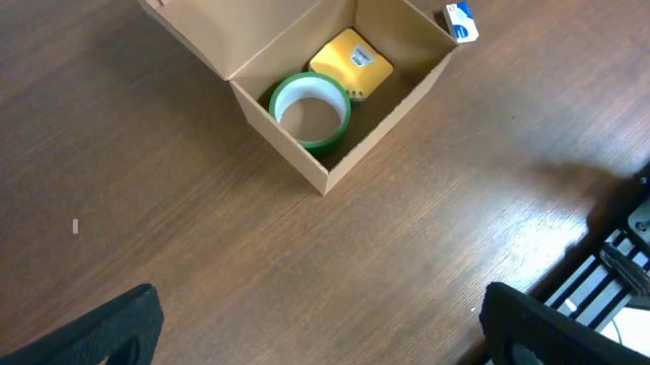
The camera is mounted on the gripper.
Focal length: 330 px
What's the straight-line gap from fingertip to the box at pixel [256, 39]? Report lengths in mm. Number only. 297
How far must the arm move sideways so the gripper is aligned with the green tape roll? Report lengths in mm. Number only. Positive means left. +24
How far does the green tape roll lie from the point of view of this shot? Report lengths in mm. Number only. 388
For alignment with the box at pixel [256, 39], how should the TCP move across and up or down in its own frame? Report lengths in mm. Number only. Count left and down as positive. +69, -57
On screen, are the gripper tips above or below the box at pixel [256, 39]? below
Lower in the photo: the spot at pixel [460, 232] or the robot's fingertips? the robot's fingertips
